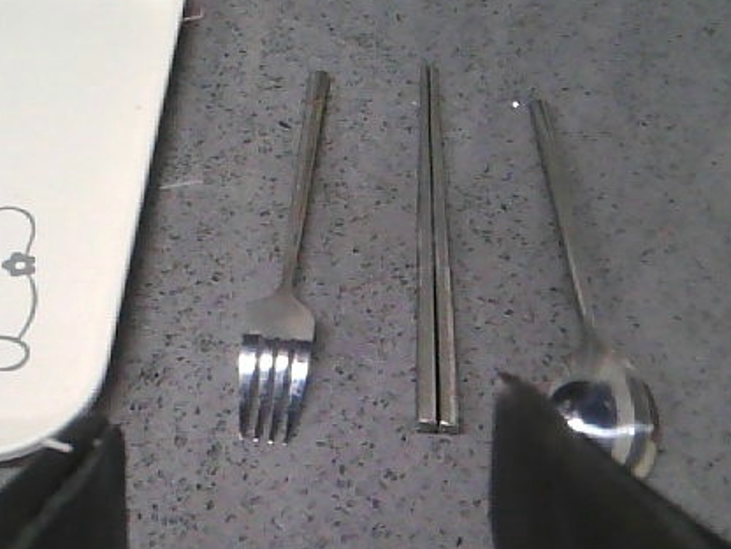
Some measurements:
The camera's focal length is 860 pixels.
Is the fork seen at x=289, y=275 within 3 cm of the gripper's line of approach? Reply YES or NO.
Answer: NO
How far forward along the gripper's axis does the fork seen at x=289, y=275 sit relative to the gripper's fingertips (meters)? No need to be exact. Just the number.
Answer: 0.20
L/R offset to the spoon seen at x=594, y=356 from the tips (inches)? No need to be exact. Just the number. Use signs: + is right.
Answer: +4
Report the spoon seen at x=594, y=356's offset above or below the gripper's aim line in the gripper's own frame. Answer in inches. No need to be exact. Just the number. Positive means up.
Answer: -3
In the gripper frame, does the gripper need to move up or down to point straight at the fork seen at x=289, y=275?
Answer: down
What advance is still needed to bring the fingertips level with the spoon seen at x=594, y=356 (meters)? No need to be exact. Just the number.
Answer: 0.18
